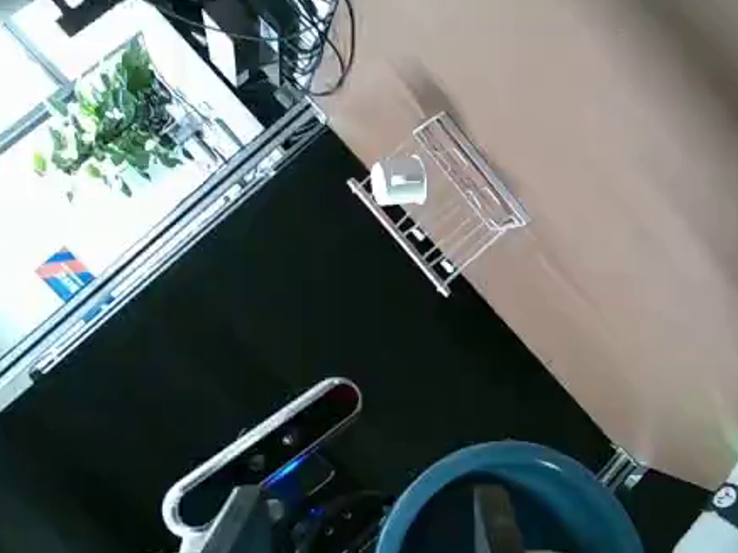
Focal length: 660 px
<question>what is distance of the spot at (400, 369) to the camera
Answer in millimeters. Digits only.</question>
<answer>1543</answer>
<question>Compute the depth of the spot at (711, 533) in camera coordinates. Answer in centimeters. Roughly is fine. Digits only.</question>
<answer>91</answer>
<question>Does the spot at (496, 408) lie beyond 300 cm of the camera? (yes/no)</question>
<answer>No.</answer>
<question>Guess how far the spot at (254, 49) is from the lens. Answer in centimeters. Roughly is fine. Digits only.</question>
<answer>126</answer>
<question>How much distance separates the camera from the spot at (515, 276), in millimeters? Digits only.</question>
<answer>1302</answer>
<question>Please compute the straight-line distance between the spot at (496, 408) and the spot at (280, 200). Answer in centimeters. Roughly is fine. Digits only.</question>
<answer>71</answer>
